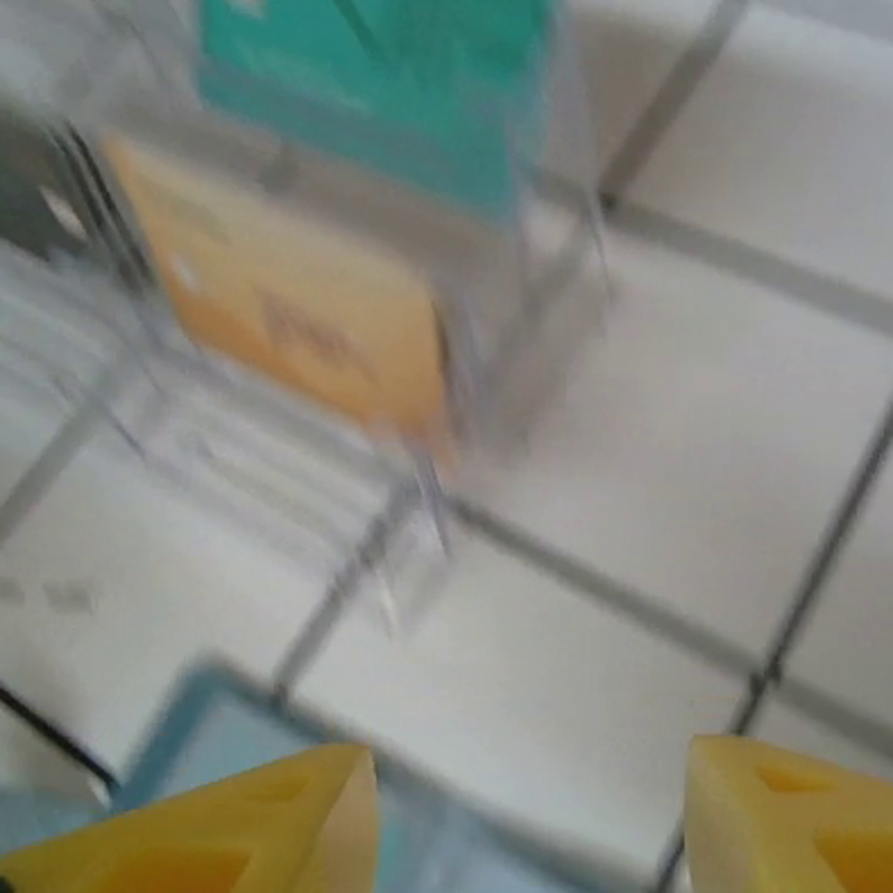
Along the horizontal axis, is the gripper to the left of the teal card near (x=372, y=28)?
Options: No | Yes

No

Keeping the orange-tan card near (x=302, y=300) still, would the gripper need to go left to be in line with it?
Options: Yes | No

Yes

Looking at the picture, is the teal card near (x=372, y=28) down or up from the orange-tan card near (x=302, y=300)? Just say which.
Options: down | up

up

